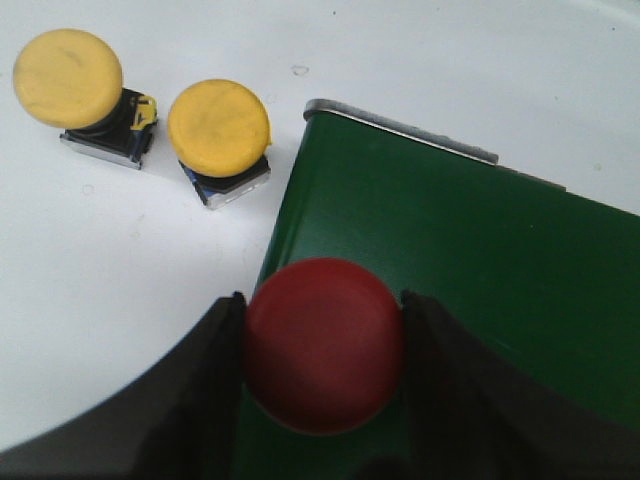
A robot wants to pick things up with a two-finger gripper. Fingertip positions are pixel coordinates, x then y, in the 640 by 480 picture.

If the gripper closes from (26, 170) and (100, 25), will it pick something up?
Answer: Yes

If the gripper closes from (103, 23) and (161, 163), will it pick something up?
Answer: No

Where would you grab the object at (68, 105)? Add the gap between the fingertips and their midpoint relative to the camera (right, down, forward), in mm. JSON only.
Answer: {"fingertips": [[28, 148], [150, 66]], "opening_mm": 61, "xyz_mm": [-98, -48, 211]}

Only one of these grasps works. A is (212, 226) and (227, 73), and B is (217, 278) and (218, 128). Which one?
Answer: A

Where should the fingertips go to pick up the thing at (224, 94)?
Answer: [[152, 159], [291, 138]]

